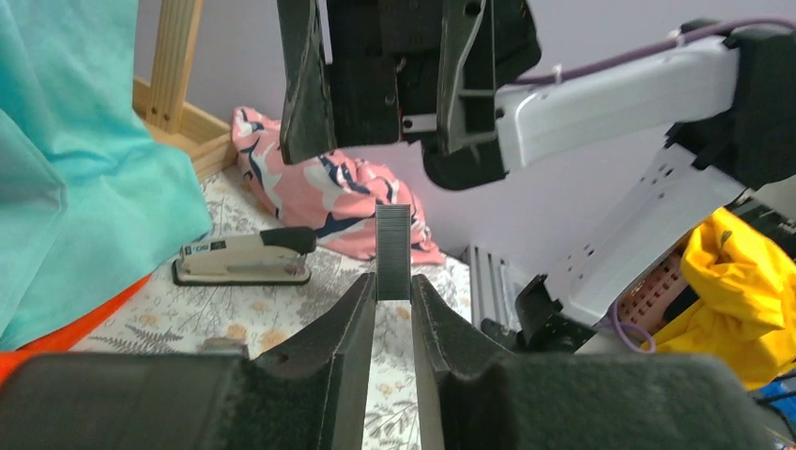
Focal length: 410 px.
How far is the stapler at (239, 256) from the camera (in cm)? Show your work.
True size ≈ 13.8 cm
Endpoints: (177, 257), (306, 255)
Size in the image = √((306 − 177)² + (257 − 255)²) = 129 px
Depth = focal length × true size / size in the image = 410 × 13.8 / 129 = 43.9 cm
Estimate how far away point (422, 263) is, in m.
0.667
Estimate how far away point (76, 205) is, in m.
0.364
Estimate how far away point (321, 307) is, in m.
0.492
